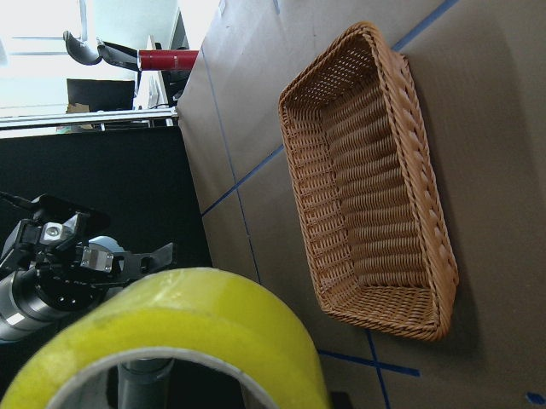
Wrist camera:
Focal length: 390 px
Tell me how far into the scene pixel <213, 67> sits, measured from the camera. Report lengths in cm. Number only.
102.3
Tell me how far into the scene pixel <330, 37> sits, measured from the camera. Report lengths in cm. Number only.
57.2
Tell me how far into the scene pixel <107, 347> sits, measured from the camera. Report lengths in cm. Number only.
10.4
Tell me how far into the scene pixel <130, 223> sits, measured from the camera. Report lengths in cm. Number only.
129.8
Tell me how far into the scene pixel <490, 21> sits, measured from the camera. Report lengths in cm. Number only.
35.8
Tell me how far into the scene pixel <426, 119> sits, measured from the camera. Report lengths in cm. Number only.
44.2
